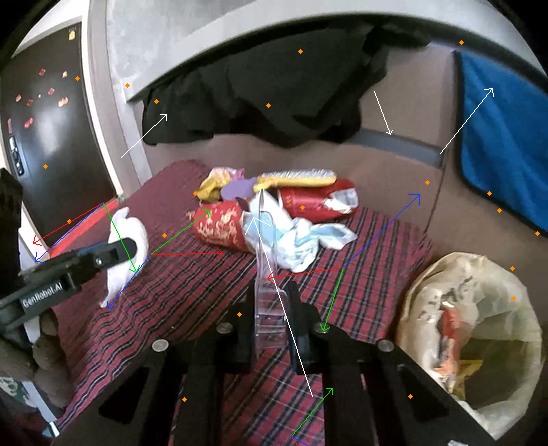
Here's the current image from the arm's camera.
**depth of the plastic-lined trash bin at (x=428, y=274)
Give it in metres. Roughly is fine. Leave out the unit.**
0.20

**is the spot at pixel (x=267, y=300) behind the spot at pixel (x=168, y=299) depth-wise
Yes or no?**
no

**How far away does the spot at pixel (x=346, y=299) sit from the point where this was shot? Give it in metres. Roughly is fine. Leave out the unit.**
0.19

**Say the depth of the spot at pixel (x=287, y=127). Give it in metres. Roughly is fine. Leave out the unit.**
0.25

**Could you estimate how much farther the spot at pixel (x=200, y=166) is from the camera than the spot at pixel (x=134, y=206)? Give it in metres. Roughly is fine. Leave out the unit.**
0.08

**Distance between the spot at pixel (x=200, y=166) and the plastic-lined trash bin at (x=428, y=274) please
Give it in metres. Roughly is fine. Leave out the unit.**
0.52

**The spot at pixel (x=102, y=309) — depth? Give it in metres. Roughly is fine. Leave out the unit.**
0.20

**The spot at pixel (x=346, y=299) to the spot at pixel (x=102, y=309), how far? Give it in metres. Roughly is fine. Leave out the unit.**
0.30

